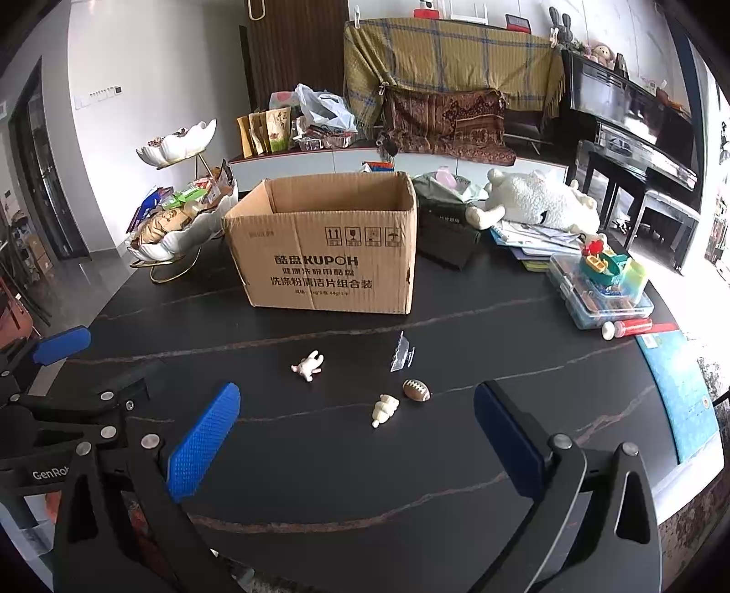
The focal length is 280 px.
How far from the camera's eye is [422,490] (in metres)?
0.210

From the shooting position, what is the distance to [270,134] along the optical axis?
1364 mm

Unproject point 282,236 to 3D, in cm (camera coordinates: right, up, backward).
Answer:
(-8.8, 7.1, -31.5)

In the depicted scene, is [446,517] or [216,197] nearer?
[446,517]

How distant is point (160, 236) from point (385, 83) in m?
1.387

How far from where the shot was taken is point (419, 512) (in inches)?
7.61

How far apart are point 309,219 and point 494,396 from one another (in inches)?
10.21

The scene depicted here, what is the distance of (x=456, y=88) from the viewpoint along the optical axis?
114.3cm

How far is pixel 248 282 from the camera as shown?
37.5cm

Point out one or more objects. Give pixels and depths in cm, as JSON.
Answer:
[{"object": "black table", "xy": [320, 479], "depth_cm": 22.6}, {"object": "white rabbit figurine", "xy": [309, 366], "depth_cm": 31.4}, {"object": "toy football", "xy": [416, 390], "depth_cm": 27.4}, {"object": "open cardboard box", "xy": [329, 269], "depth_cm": 33.9}, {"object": "cream figurine", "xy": [384, 408], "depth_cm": 26.2}]

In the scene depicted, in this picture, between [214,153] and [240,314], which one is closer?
[240,314]

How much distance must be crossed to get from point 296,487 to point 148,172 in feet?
8.809

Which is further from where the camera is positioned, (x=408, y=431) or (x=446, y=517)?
(x=408, y=431)

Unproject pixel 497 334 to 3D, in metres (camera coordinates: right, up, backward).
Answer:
(0.186, -0.049, -0.337)

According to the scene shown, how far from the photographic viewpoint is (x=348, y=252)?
0.317m

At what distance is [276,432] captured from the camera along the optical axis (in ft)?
0.873

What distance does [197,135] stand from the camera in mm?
442

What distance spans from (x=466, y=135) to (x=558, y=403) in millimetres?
1551
